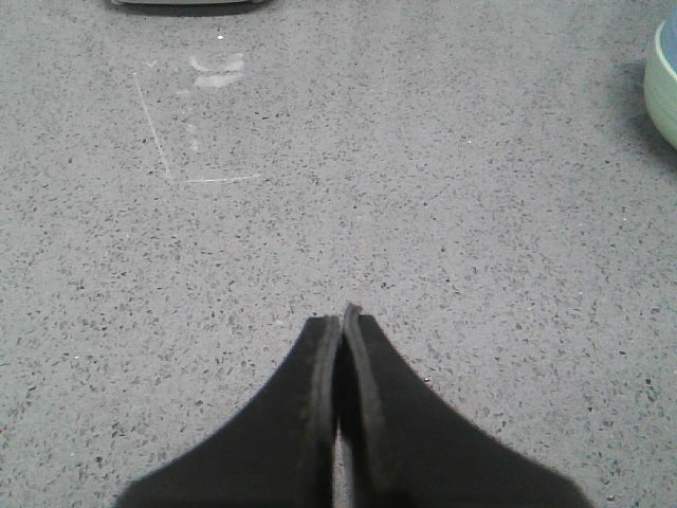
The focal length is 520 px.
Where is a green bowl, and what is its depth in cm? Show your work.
Location: (661, 76)
Edges: (660, 25), (660, 132)
Size in the image = 132 - 25 = 107 px
Actual size ≈ 6.4 cm
Depth = focal length × actual size / size in the image = 520 × 6.4 / 107 = 31.1 cm
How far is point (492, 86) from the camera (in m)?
0.370
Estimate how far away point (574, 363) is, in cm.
24.2
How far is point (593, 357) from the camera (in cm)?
24.5
